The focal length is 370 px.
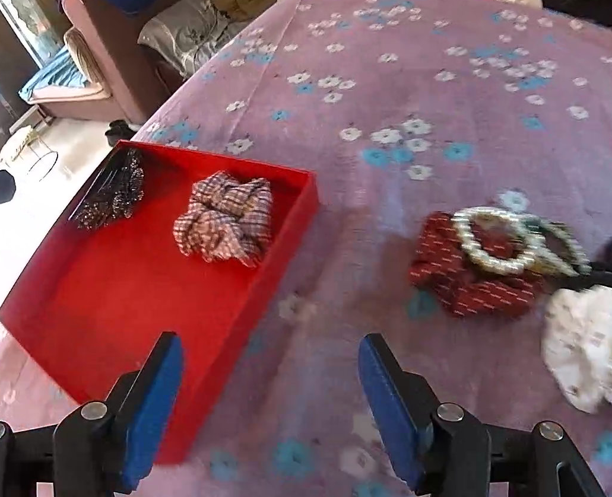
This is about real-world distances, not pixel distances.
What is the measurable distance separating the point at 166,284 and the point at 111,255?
0.256ft

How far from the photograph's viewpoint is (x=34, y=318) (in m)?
0.284

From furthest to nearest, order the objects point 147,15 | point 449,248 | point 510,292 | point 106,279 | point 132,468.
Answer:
point 147,15 > point 106,279 > point 449,248 > point 510,292 > point 132,468

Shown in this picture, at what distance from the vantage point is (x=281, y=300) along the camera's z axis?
261 mm

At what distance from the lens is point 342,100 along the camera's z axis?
14.79 inches

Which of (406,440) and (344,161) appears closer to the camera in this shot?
(406,440)

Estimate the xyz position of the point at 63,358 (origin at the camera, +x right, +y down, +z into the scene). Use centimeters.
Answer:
(-21.3, 10.0, 26.1)

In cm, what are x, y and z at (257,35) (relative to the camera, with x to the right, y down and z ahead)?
(-7.1, -34.3, 51.3)

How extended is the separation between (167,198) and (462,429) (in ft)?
1.068

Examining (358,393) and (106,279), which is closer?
(358,393)

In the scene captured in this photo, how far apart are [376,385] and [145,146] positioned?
33.9cm

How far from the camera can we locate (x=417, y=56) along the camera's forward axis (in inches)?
15.81

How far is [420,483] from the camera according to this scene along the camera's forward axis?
0.064 m

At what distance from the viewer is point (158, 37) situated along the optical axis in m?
1.396

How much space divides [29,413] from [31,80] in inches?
125.35

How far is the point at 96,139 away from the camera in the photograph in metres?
1.977

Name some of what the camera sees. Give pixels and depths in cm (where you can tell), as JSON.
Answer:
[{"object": "pearl bracelet", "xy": [493, 242]}, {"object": "plaid scrunchie", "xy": [225, 224], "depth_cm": 26.3}, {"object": "white scrunchie", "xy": [591, 349]}, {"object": "red scrunchie", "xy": [466, 277], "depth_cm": 21.9}, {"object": "red tray", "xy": [133, 304], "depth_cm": 27.8}, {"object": "table", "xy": [425, 102], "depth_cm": 35.0}]

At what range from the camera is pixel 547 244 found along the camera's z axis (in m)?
0.238
